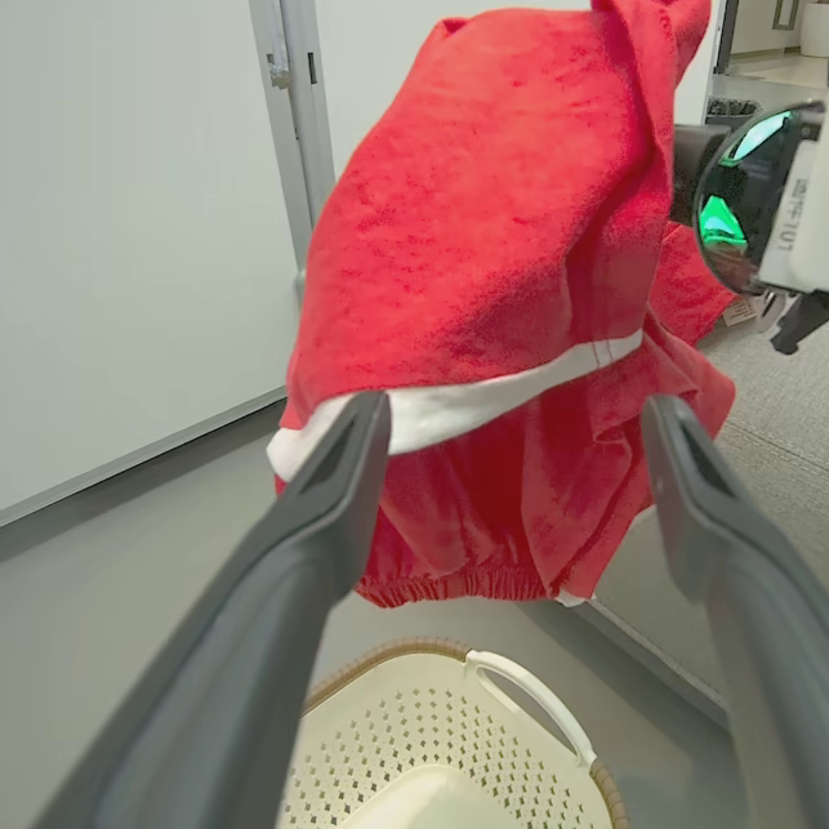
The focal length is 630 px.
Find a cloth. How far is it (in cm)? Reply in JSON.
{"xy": [489, 255], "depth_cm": 14.6}
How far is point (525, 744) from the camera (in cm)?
45.1
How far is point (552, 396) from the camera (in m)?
0.173
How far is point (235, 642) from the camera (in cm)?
6.4
